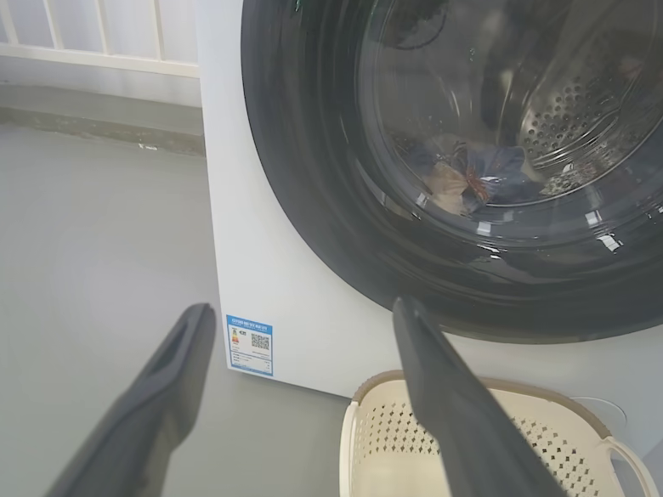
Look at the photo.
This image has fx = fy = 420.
Question: Of the spot at pixel (27, 425) and the spot at pixel (258, 226), which is a longer way from the camera?
Answer: the spot at pixel (27, 425)

Question: Please report the distance between the lens and the spot at pixel (275, 386). In inches, please.
Answer: around 25.5 inches

Question: I want to know how far the spot at pixel (310, 483) is from the camera. In inches, please.
Answer: around 20.5 inches

Question: Relative to the camera, is the spot at pixel (46, 121) nearer than the spot at pixel (25, 188)? (yes/no)
Answer: no

Question: If I'm looking through this camera, how far away is the spot at pixel (20, 16), in inches?
Answer: around 50.9 inches

Question: How far off is the spot at pixel (27, 425) from the spot at pixel (310, 483), in inches?
Answer: around 16.1 inches

